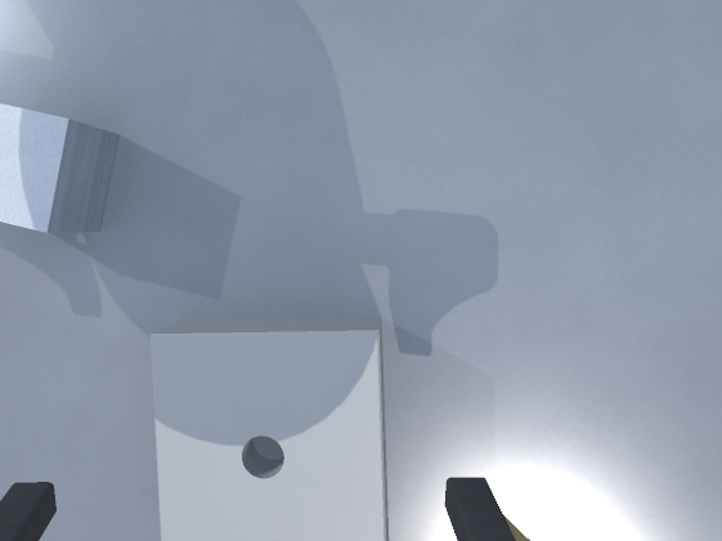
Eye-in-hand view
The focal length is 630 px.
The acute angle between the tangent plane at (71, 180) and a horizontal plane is 90°.
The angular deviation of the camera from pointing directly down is 5°.
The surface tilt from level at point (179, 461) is 0°.
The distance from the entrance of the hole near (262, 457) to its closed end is 12mm.
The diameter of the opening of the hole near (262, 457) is 10mm.
